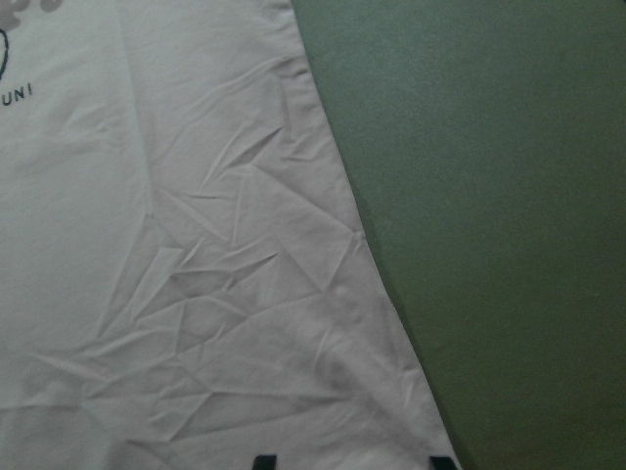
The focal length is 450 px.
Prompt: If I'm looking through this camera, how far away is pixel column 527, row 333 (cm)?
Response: Close to 20.7 centimetres.

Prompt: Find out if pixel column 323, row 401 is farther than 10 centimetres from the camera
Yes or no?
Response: Yes.

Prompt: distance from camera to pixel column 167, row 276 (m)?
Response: Depth: 0.252 metres.

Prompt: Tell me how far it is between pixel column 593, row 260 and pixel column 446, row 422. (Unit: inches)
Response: I'd say 4.0 inches.

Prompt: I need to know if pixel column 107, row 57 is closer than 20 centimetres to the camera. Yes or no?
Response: No.

